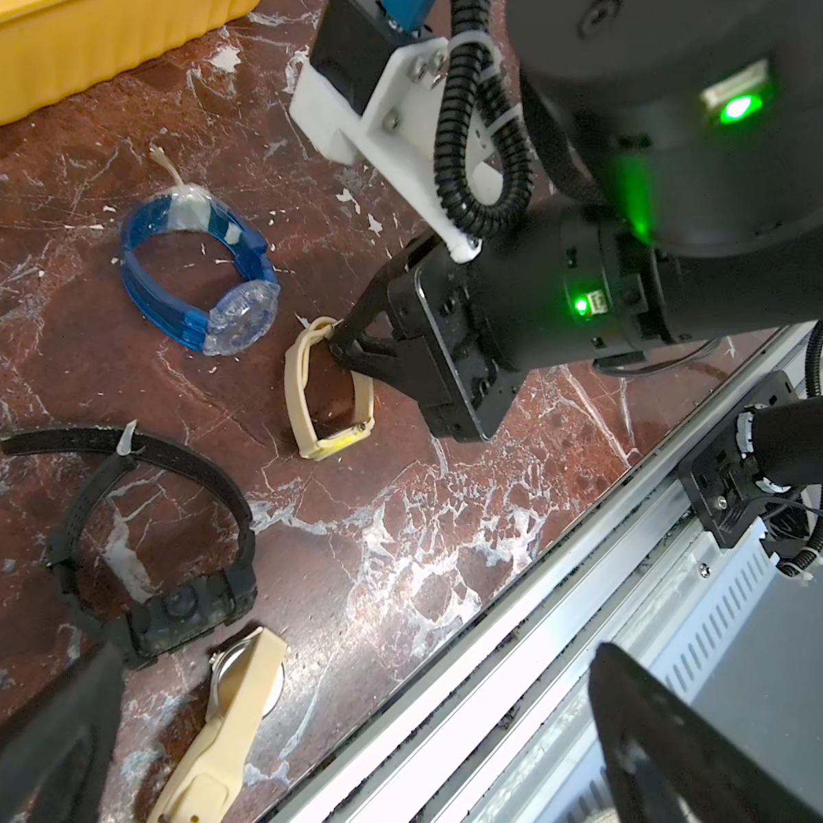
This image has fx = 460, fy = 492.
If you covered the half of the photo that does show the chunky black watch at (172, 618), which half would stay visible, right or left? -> Right
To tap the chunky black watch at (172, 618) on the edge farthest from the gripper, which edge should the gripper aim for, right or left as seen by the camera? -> Left
